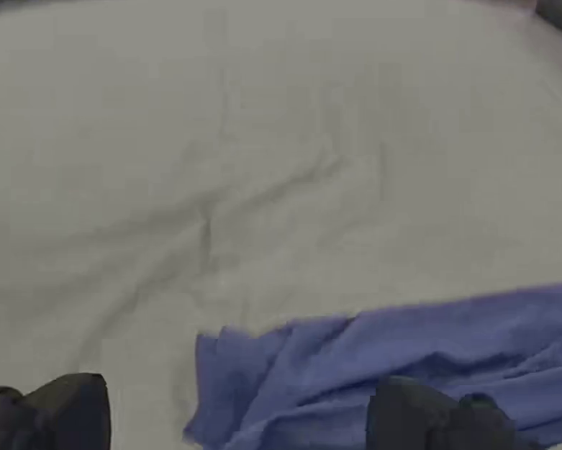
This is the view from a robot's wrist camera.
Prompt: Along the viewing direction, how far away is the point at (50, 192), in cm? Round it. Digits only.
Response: 45

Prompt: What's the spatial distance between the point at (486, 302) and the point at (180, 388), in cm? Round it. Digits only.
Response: 29

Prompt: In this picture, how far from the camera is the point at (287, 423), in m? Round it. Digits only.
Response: 0.26

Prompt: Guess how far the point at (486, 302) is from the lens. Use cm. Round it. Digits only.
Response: 37

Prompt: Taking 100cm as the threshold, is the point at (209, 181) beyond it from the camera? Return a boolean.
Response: False

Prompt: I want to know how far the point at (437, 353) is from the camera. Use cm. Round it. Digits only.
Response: 31

